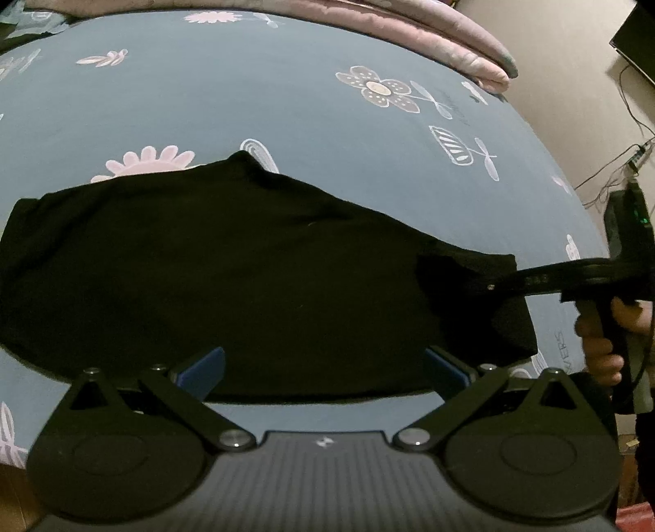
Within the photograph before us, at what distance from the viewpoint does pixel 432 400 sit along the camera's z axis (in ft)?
0.898

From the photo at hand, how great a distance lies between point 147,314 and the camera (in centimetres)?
22.0

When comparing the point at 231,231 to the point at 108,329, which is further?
the point at 231,231

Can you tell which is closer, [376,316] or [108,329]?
[108,329]

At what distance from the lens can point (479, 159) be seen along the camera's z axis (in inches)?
20.41

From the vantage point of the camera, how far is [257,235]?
0.284m

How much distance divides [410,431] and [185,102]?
45.2 cm

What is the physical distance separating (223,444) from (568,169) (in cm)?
173.0

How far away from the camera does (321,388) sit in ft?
0.799

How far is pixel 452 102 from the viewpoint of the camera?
614 mm

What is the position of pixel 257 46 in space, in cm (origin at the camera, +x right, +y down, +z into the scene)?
(-13.4, -46.2, 47.7)

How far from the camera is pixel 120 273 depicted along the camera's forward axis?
22.3 cm

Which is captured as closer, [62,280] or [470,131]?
[62,280]

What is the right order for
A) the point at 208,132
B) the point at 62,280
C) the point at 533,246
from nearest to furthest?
1. the point at 62,280
2. the point at 208,132
3. the point at 533,246

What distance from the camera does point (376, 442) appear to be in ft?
0.198

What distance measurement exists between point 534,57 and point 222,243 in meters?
1.990

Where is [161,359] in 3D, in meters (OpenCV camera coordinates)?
(-0.128, 0.065, 0.211)

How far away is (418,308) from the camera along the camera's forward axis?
1.012 ft

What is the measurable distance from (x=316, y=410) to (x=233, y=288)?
125 mm

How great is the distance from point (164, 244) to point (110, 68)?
1.374 feet

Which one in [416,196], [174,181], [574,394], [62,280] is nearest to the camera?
[574,394]

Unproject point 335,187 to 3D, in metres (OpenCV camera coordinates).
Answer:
(0.014, -0.106, 0.352)

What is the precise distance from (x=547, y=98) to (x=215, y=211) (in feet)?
5.941
